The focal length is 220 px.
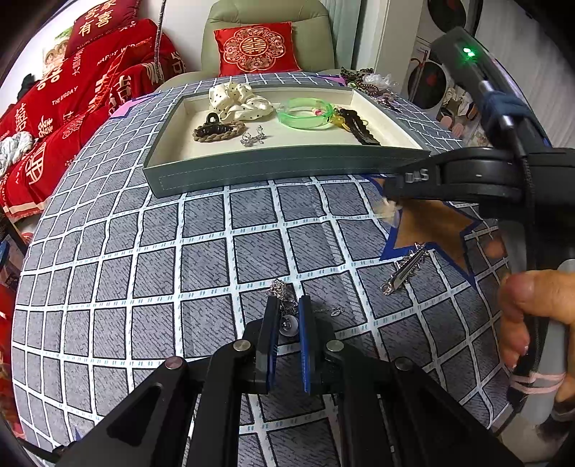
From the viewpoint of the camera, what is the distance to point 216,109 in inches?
9.11

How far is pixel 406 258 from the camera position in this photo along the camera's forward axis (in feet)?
0.510

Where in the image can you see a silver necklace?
(284, 302)

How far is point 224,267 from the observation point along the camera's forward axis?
0.472 ft

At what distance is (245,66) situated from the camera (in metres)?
0.797

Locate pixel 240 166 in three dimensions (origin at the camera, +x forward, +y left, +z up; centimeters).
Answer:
(17.3, 4.1, 6.6)

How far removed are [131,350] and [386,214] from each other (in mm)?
223

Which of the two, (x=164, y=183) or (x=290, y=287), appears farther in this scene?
(x=164, y=183)

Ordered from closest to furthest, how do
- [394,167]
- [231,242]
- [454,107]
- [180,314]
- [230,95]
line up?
[180,314] < [231,242] < [394,167] < [230,95] < [454,107]

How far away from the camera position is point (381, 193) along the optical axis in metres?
0.195

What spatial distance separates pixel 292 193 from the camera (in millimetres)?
181

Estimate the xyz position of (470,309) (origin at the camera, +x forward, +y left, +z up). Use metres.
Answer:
(0.133, -0.149, -0.053)

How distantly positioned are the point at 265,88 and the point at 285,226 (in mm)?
268

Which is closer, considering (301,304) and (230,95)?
(301,304)

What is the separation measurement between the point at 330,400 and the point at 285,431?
0.031 m

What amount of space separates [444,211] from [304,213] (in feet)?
0.509

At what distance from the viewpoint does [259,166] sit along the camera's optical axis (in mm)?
178

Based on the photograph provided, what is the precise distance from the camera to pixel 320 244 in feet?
0.519
